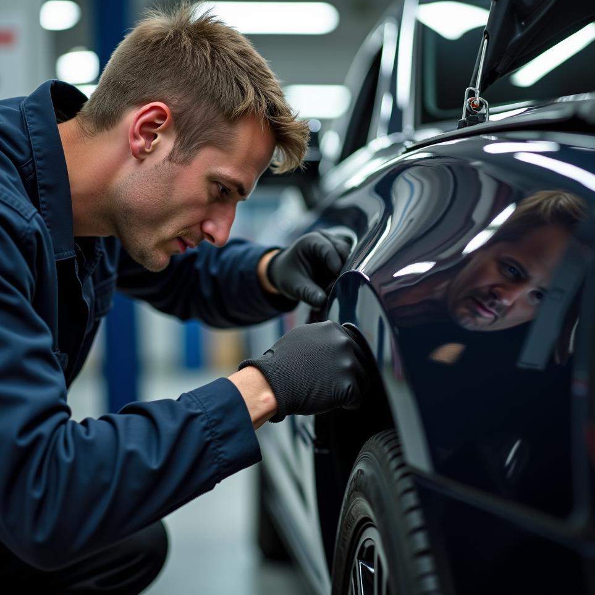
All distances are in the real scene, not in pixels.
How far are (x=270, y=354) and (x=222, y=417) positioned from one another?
0.42 feet

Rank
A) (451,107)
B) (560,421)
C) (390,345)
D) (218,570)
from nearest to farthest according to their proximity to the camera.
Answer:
1. (560,421)
2. (390,345)
3. (451,107)
4. (218,570)

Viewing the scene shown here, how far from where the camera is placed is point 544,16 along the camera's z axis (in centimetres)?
105

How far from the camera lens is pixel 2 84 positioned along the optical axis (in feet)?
11.5

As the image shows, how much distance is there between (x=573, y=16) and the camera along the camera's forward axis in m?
1.07

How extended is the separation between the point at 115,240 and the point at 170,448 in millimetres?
803

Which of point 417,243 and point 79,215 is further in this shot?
point 79,215

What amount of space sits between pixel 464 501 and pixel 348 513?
0.99 ft

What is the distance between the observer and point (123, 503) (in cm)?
93

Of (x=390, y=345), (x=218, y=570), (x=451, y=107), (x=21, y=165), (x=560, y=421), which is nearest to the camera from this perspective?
(x=560, y=421)

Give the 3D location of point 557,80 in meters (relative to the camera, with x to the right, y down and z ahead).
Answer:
(0.56, -0.47, 1.59)

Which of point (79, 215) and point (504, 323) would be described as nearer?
point (504, 323)

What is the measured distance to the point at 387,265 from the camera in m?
0.93

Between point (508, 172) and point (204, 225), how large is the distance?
0.64 meters

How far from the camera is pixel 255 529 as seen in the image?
9.15ft

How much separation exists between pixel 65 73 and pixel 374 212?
9.63m

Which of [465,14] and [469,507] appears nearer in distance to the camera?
[469,507]

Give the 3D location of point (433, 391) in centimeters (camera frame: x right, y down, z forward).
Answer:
(14, 10, 77)

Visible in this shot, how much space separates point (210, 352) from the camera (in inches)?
303

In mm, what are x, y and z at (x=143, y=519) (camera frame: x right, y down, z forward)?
(-199, 285, 955)

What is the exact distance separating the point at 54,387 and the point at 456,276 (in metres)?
0.53

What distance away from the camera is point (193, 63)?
1263 mm

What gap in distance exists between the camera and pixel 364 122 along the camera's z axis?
7.32ft
